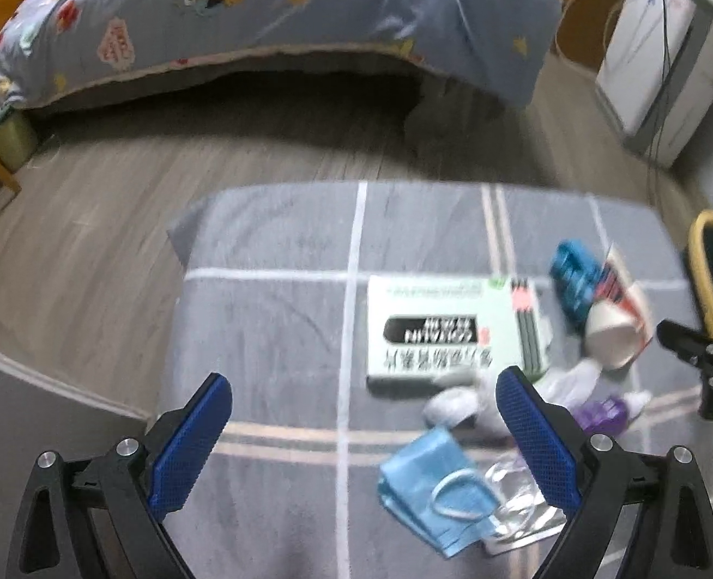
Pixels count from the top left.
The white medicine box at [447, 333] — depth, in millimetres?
~214 millimetres
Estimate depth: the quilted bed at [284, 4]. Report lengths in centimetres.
~43.3 centimetres
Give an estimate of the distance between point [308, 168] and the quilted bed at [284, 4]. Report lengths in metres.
~0.340 metres
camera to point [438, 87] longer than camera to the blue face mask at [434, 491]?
yes
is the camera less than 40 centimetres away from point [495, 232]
yes
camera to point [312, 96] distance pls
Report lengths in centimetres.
~75.1 centimetres
